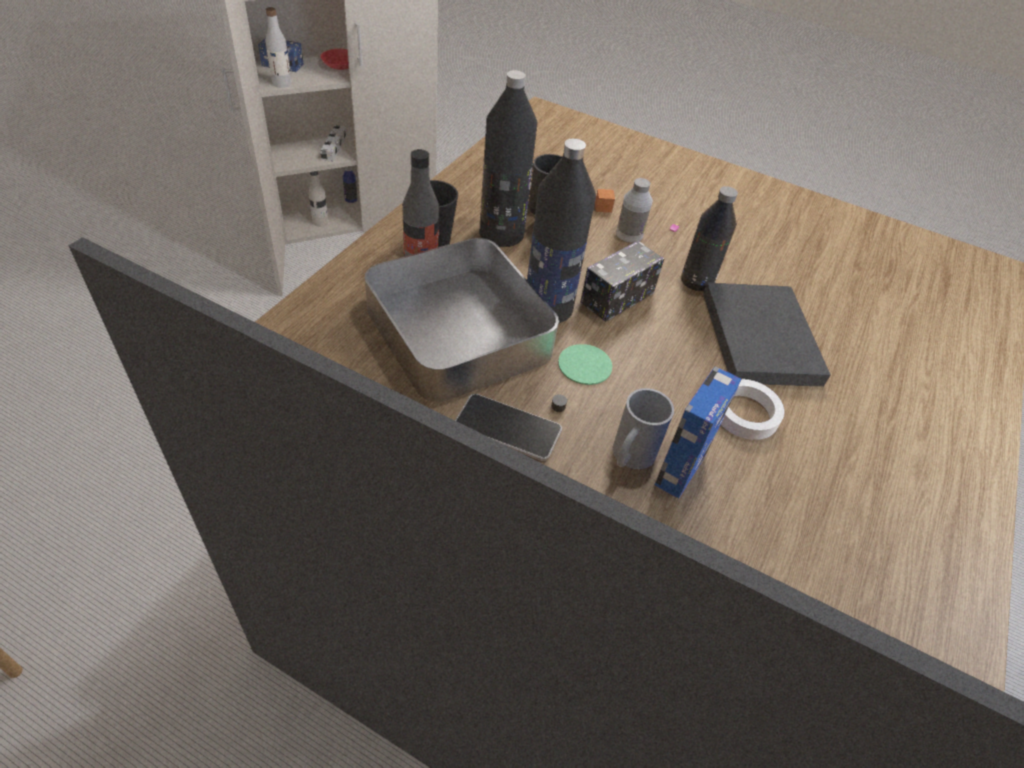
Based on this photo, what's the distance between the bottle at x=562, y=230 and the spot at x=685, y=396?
0.326 metres

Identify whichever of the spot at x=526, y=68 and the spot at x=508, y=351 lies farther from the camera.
the spot at x=526, y=68

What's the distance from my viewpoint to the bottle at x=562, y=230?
1.088 metres

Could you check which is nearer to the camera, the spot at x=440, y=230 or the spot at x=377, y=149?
the spot at x=440, y=230

